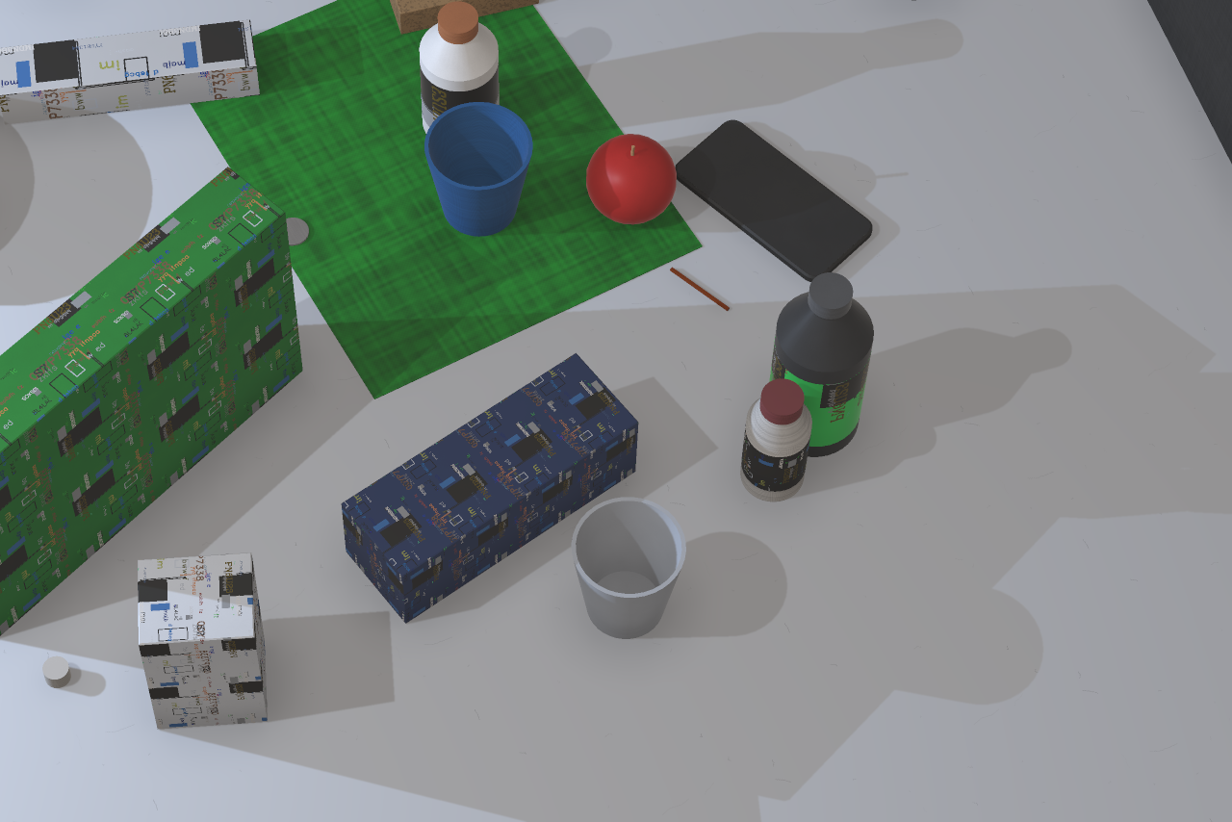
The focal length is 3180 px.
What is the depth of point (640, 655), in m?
2.217
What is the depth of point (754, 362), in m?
2.344
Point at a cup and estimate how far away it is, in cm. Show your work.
Position in the image: (628, 564)
Opposite edges: (597, 626), (647, 500)
Size in the image = √((647 - 597)² + (626 - 500)²) = 136 px
Physical size ≈ 9.6 cm
Distance from the camera = focal length · physical size / size in the image = 3180 · 9.6 / 136 = 224.5 cm
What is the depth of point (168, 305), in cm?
211.3
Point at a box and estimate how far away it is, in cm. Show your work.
Position in the image: (490, 487)
Opposite edges: (362, 570), (619, 400)
Size in the image = √((619 - 362)² + (570 - 400)²) = 308 px
Physical size ≈ 21.6 cm
Distance from the camera = focal length · physical size / size in the image = 3180 · 21.6 / 308 = 223.0 cm
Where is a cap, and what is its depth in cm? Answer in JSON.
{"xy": [57, 672], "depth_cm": 218.3}
